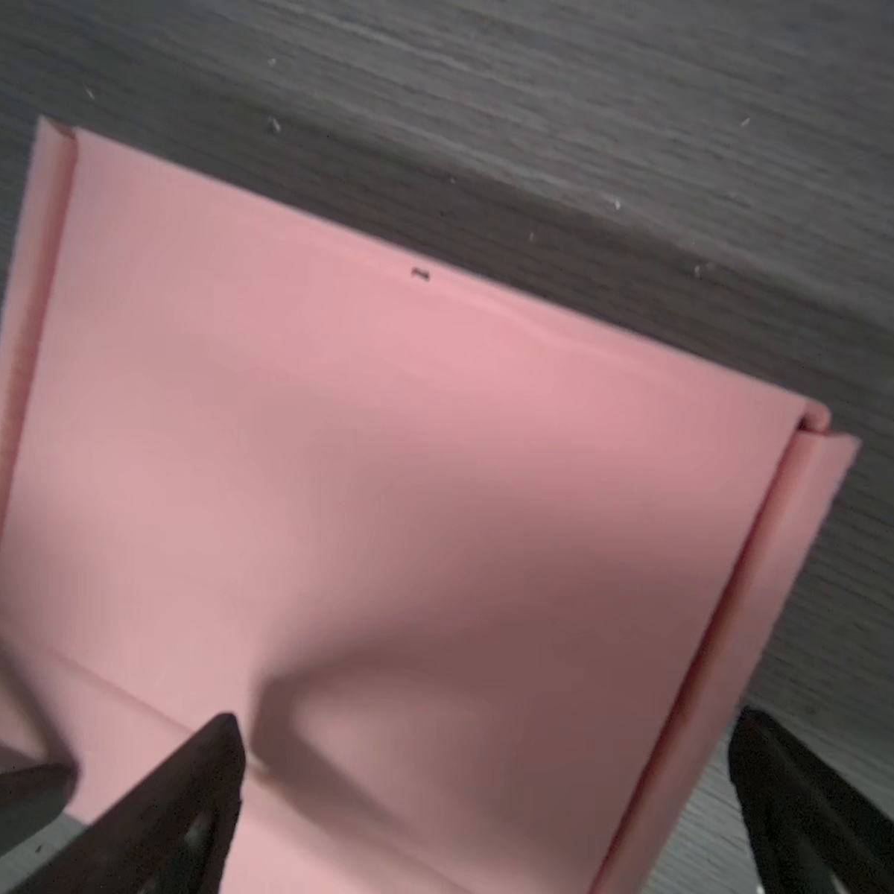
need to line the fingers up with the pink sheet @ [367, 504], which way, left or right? left
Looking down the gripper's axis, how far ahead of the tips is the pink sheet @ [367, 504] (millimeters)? 18
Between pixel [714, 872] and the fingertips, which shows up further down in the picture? pixel [714, 872]
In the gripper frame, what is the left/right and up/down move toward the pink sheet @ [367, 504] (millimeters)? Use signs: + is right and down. (-22, -37)
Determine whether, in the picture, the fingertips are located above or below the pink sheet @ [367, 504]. below
